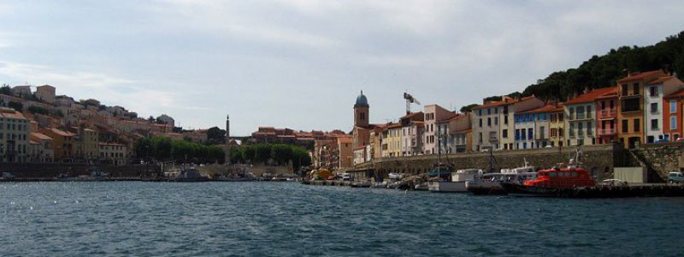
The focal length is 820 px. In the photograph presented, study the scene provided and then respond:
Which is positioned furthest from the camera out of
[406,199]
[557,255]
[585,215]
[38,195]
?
[38,195]

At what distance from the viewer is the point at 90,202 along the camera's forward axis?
65.9m

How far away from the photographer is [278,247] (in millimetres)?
33188

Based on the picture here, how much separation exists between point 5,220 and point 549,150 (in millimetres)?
49515

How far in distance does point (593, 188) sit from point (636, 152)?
1181cm

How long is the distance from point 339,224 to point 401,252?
11733mm

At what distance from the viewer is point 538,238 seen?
35.1m

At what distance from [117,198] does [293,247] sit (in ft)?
145

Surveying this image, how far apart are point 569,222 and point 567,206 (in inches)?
440

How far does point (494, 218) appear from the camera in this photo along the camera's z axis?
44938 millimetres

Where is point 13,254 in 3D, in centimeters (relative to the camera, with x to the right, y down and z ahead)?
(-1254, 478, 3127)

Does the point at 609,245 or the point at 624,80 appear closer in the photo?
the point at 609,245

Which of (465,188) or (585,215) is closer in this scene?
(585,215)

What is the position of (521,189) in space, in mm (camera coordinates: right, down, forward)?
(14011, 4782, 64125)

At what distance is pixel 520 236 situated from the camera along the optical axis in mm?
35844

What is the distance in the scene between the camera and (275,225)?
140ft

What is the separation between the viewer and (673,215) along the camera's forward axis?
144 feet

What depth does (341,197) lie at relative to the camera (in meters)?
72.8

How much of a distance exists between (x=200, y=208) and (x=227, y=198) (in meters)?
16.4

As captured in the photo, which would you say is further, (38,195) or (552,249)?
(38,195)

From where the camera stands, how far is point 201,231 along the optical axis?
3953 centimetres

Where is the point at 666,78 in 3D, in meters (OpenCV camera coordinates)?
(28.27, -4.36, 71.44)

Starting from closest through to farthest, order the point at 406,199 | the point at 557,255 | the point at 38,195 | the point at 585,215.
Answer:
the point at 557,255 → the point at 585,215 → the point at 406,199 → the point at 38,195
